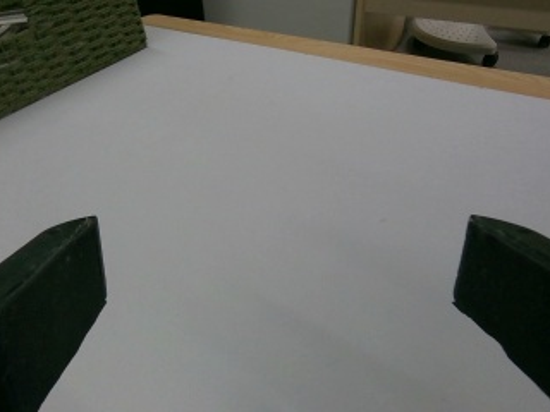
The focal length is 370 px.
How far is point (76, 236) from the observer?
7.7 centimetres

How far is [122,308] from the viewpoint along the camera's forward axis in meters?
0.223

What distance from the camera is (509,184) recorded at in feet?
0.943

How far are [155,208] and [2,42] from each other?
28.1 centimetres

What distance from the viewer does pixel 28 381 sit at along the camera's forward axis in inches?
2.41

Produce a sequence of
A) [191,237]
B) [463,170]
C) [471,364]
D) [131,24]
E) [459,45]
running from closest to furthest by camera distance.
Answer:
[471,364] < [191,237] < [463,170] < [131,24] < [459,45]

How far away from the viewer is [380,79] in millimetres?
414

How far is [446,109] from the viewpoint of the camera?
0.365 metres

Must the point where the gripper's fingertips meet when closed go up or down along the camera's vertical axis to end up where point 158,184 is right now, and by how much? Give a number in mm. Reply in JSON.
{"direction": "up", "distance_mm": 24}

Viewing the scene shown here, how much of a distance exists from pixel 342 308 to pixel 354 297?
0.010m

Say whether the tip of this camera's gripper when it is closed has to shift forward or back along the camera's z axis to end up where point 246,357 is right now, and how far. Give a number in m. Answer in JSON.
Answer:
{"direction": "forward", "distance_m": 0.086}

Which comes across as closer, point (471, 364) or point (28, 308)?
point (28, 308)

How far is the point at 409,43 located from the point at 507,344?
2.069 meters

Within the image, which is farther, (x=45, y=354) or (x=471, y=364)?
(x=471, y=364)

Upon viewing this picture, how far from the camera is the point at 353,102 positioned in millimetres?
384

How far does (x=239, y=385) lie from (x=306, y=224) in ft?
0.388

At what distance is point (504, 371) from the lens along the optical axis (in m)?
0.191

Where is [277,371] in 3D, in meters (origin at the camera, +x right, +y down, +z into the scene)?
(0.001, 0.086, 0.194)

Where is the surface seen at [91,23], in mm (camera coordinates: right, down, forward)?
(-229, -230, 448)

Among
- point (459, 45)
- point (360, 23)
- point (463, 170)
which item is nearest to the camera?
point (463, 170)

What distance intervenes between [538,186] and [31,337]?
32.3 cm

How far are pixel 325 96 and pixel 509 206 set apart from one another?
20.1cm

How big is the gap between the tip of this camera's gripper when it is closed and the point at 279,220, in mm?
159

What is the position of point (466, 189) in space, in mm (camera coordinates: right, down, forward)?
(140, -12, 286)

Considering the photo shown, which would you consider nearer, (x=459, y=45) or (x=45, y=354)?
(x=45, y=354)

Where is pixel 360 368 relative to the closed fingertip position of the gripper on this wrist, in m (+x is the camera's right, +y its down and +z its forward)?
(0.043, 0.076, 0.081)

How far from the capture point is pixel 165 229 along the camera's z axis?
26.9cm
